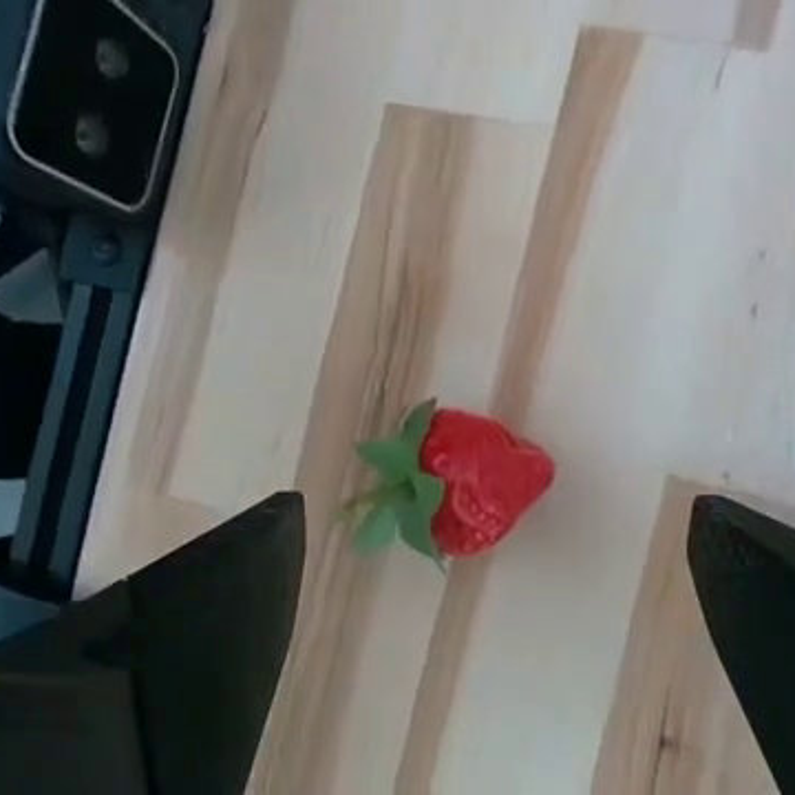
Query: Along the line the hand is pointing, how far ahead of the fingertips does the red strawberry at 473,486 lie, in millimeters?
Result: 35 mm
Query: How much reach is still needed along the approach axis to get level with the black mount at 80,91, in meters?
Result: 0.074 m
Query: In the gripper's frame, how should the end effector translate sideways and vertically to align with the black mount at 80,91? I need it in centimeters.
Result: left: 8.7 cm; up: 6.4 cm
